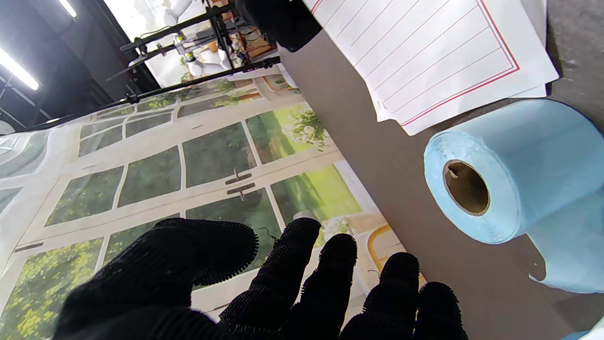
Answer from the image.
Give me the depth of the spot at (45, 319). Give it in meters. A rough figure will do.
I'd estimate 0.48 m.

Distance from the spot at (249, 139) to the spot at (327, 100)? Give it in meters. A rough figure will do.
Just about 0.27 m.

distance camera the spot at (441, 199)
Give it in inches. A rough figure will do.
8 in or so.

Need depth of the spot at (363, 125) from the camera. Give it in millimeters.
Estimated at 482 mm.

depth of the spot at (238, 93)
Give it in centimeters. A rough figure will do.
Looks like 97 cm.

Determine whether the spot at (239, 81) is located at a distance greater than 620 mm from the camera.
Yes

